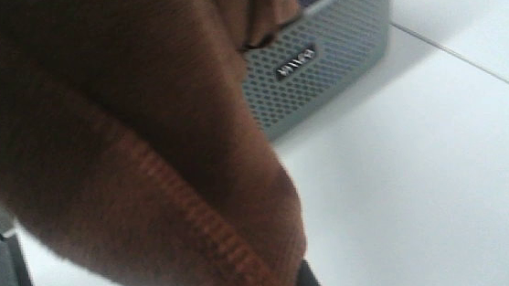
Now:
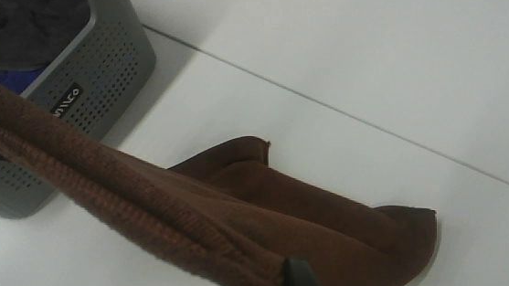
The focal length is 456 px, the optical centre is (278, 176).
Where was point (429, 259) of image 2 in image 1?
out of view
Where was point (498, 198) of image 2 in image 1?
out of view
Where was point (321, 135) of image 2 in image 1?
out of view
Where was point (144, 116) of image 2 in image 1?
[360, 105]
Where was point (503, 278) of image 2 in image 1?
out of view
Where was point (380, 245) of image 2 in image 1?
out of view
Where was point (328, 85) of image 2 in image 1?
out of view
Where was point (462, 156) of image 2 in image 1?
out of view
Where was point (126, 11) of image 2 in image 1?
out of view
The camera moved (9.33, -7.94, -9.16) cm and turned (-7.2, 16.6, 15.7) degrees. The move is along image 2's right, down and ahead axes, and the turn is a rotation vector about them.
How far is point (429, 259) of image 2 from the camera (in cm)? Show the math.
Same point in image 1: out of view, so can't triangulate
Estimated depth ≈ 52.1 cm
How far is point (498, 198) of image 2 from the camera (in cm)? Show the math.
Same point in image 1: out of view, so can't triangulate
Estimated depth ≈ 55.6 cm
